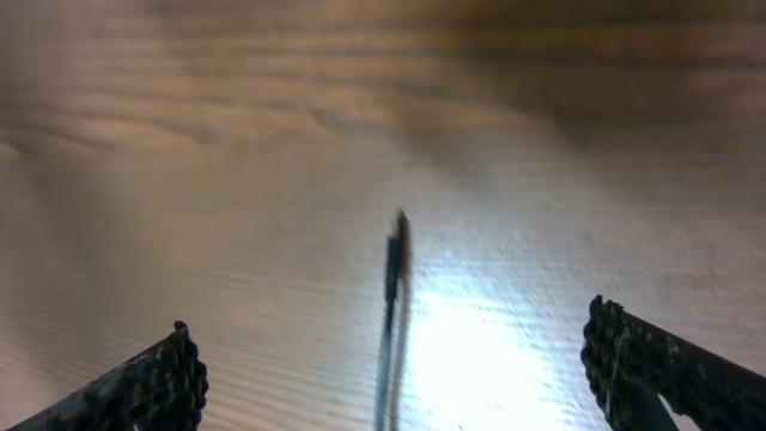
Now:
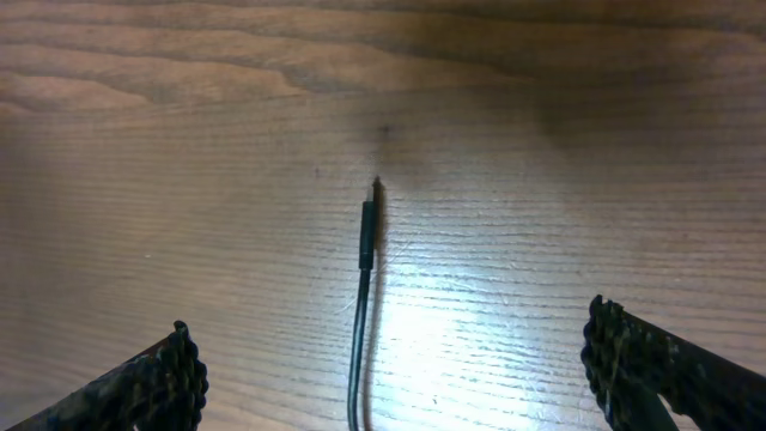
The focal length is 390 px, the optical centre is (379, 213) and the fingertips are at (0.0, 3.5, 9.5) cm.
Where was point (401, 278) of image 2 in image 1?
[426, 307]
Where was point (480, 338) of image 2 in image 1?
[504, 367]
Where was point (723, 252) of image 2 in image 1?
[753, 290]
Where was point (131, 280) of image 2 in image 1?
[176, 301]
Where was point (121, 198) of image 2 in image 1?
[170, 227]
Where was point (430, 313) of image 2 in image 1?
[454, 340]
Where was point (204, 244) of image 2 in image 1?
[242, 271]
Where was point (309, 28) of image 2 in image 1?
[337, 74]
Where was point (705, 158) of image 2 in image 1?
[730, 197]
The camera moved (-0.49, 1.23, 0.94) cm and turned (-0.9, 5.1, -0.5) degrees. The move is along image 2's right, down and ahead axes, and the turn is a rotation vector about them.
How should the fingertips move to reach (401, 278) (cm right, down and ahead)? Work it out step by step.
In image 1: (426, 307)
Lens distortion: small
Without the rotation = (426, 307) rotated by (0.9, -5.1, 0.5) degrees = (390, 300)
Parallax in y = 300 - 278 = 22 px
Pixels from centre = 300 - 213 = 87 px
Depth = (focal length * move down - pixels from centre * move ahead) / parallax = (390 * 1.23 - 87 * 0.94) / 22 = (479.7 - 81.78) / 22 = 397.92 / 22 = 18.1 cm
Right of the camera = (x - centre x) * depth / focal length = (401 - 379) * 18.1 / 390 = 1.0 cm
Down from the camera = (y - centre y) * depth / focal length = (278 - 213) * 18.1 / 390 = 3.0 cm
From the fingertips = (right, down, depth) - fingertips = (1.0, 3.0, 18.1) - (0.0, 3.5, 9.5) = (1.0, -0.5, 8.6) cm
Would closing now pinch that exact spot? no
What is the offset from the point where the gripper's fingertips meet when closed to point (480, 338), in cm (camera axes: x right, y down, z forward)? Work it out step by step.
In image 1: (504, 367)
Lens distortion: small
Without the rotation = (504, 367) rotated by (0.9, -5.1, 0.5) degrees = (465, 357)
Parallax in y = 357 - 338 = 19 px
Pixels from centre = 357 - 213 = 144 px
Depth = (focal length * move down - pixels from centre * move ahead) / parallax = (390 * 1.23 - 144 * 0.94) / 19 = (479.7 - 135.36) / 19 = 344.34 / 19 = 18.1 cm
Right of the camera = (x - centre x) * depth / focal length = (480 - 379) * 18.1 / 390 = 4.7 cm
Down from the camera = (y - centre y) * depth / focal length = (338 - 213) * 18.1 / 390 = 5.8 cm
From the fingertips = (right, down, depth) - fingertips = (4.7, 5.8, 18.1) - (0.0, 3.5, 9.5) = (4.7, 2.3, 8.6) cm
Would closing now pinch that exact spot? no
